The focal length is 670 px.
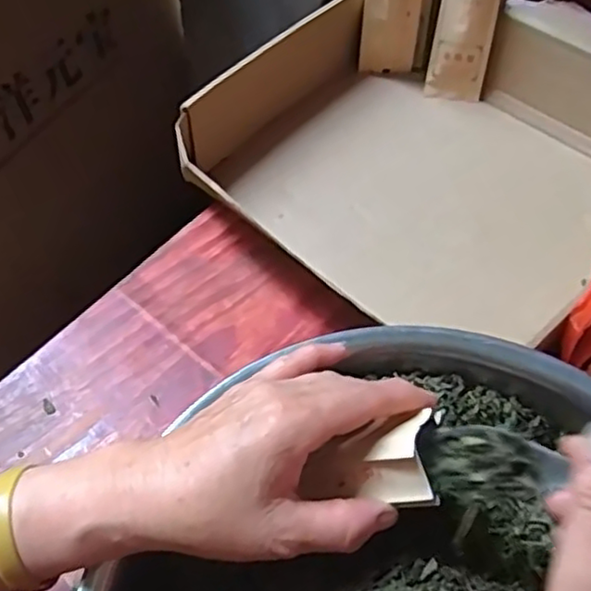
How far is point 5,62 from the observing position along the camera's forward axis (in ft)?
2.44

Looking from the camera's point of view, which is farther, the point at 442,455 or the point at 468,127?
the point at 468,127

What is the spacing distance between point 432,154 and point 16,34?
48.7cm

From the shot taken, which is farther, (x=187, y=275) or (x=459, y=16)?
(x=459, y=16)

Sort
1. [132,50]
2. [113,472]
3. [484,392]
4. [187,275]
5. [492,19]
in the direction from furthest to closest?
1. [132,50]
2. [492,19]
3. [187,275]
4. [484,392]
5. [113,472]

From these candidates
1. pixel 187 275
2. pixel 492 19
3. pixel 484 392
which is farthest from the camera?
pixel 492 19

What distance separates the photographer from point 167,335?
0.51 meters

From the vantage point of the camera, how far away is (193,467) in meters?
0.30

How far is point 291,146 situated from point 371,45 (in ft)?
0.42

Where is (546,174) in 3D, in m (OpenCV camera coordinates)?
(0.222, -0.107, 0.603)

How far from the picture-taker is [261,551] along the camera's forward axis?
0.971 ft

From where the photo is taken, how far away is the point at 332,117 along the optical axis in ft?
2.08

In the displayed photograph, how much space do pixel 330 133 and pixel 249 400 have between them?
0.38m

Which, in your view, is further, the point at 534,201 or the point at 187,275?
the point at 534,201

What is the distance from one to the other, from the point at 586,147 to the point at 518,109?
0.07 m

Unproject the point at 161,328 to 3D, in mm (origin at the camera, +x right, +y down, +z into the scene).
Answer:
(-103, 25, 512)

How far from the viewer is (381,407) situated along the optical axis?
1.023ft

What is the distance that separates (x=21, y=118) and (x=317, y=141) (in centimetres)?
37.6

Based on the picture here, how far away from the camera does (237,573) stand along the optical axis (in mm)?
339

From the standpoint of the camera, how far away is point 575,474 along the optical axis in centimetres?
25.7

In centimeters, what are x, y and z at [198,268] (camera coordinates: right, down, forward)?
(-7.9, -2.2, 54.1)

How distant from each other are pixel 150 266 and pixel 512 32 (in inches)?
14.95

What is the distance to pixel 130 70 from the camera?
90.3 cm
